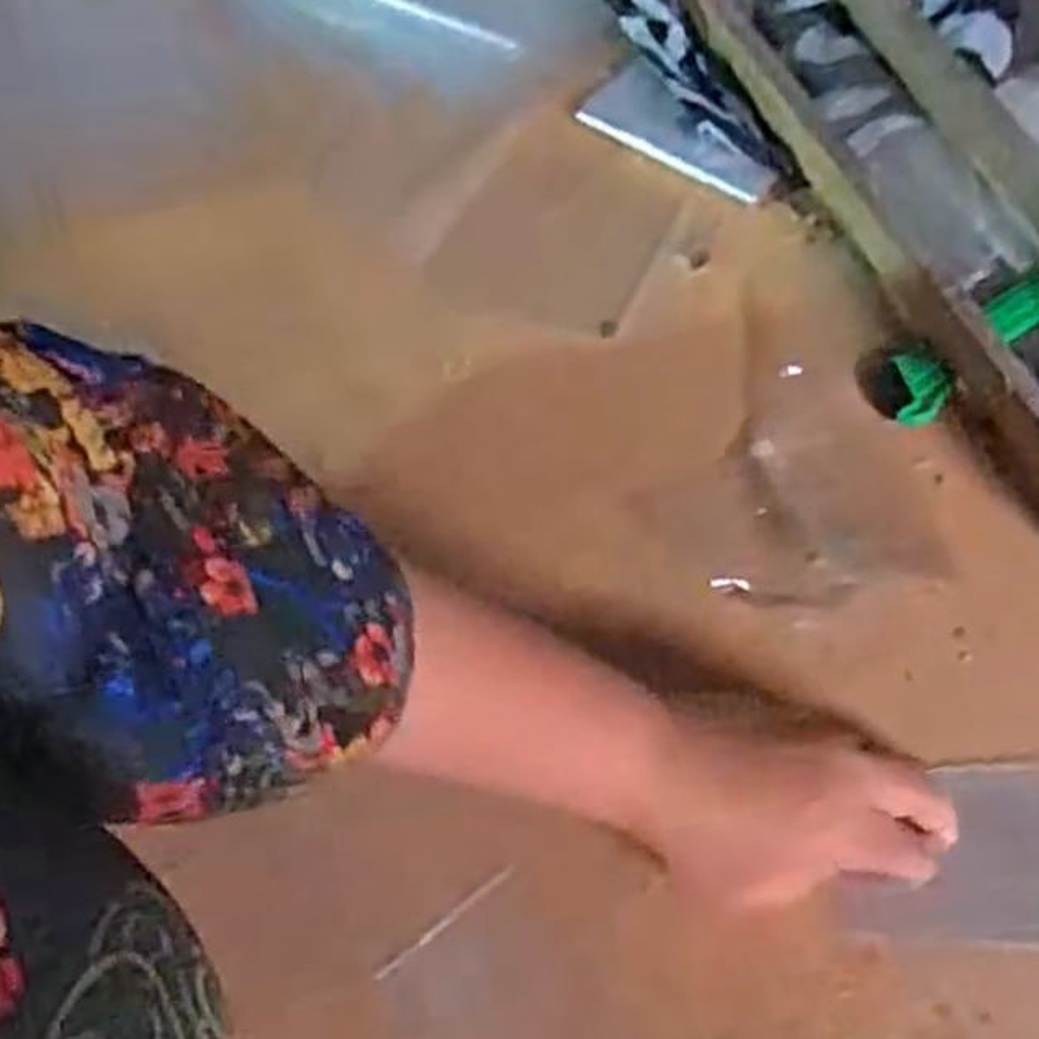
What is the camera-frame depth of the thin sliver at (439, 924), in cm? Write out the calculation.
Edges: (373, 980), (511, 870)
Actual size parallel to the image plane ≈ 6.7 cm
Size in pixels = √((511 − 373)² + (980 − 870)²) = 176 px
Focal length ≈ 1210 px
Distance = focal length × actual size / size in pixels = 1210 × 6.7 / 176 = 46.1 cm
